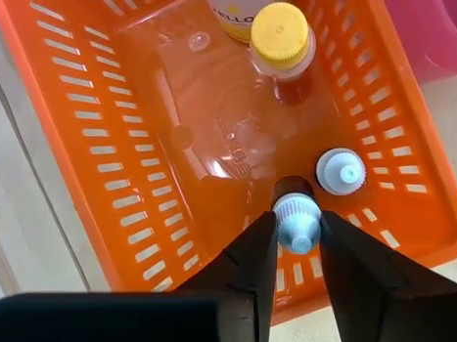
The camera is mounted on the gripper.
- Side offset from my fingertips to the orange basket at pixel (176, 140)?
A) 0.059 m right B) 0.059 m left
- B
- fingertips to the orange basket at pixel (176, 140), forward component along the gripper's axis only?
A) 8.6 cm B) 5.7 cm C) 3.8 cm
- B
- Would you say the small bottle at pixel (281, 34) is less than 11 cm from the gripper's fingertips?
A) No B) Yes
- B
